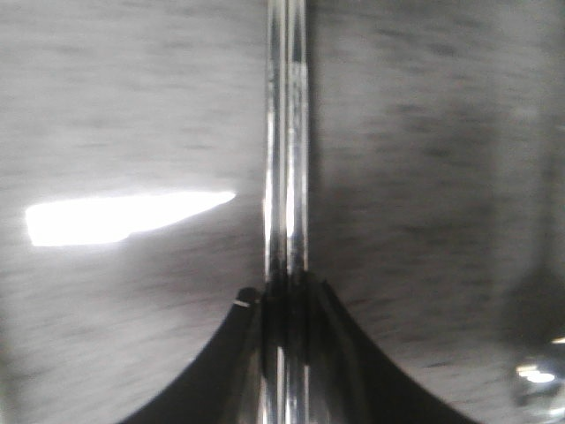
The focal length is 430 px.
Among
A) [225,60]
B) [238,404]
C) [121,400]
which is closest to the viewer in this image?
[238,404]

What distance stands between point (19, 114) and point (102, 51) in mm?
30

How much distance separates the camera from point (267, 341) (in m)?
0.12

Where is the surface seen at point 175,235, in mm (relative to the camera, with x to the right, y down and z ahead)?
(-31, 10, 129)

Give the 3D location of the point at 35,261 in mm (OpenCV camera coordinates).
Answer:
(-73, 18, 132)

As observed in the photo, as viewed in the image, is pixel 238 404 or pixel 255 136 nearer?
pixel 238 404

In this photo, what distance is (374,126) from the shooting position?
0.12 m

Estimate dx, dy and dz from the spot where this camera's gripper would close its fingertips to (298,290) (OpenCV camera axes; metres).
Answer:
(0.002, -0.007, 0.008)

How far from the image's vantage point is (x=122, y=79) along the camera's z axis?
0.393 ft

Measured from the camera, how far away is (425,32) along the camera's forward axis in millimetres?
117

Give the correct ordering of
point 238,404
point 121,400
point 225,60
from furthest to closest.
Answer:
1. point 121,400
2. point 225,60
3. point 238,404

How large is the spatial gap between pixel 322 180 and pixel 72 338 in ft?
0.30

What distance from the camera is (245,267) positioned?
131 millimetres

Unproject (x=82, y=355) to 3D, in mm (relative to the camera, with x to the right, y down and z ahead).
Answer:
(-62, 48, 138)

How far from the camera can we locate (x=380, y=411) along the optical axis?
6.3 cm

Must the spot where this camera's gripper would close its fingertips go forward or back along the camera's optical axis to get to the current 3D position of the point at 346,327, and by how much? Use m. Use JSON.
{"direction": "back", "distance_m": 0.027}

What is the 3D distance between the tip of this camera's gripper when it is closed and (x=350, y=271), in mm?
26

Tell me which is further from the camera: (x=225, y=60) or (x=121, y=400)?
(x=121, y=400)

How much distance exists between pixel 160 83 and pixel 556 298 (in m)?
0.13

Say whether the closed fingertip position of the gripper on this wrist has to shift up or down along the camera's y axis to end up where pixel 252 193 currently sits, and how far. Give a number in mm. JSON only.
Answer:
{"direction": "up", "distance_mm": 34}

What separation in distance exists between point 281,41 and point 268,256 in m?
0.06

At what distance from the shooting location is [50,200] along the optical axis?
12.7 centimetres

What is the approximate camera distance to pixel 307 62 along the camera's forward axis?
0.12m

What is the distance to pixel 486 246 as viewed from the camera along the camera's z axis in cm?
13.0

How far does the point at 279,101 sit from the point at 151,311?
0.244 ft

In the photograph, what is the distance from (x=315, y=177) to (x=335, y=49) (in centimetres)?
3.5
